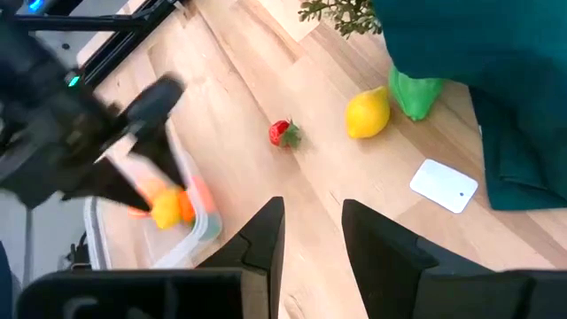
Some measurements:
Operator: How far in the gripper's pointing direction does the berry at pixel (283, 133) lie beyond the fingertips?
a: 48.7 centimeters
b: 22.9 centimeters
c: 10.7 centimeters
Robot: b
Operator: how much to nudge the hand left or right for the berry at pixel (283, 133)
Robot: 0.9 centimeters left
